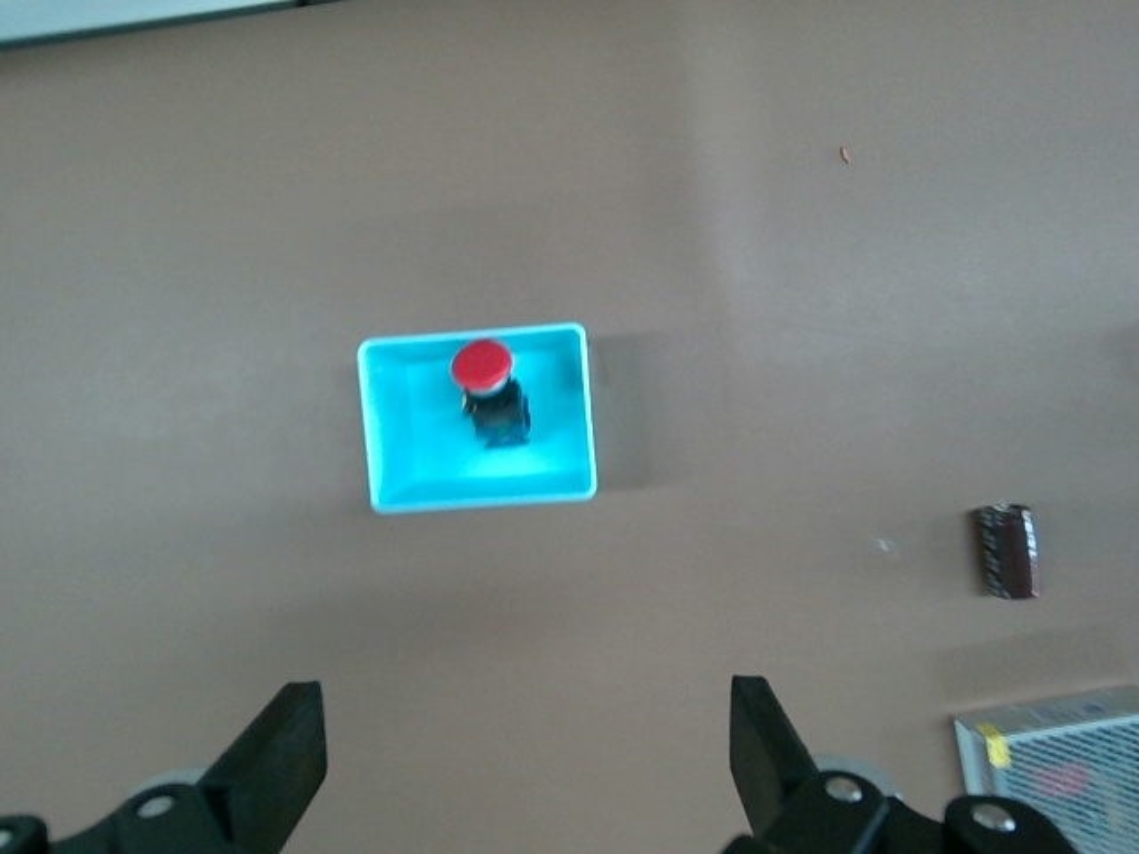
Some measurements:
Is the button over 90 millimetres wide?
no
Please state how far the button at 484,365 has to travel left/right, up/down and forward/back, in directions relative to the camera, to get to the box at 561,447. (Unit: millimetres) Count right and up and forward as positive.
(45, -51, 77)
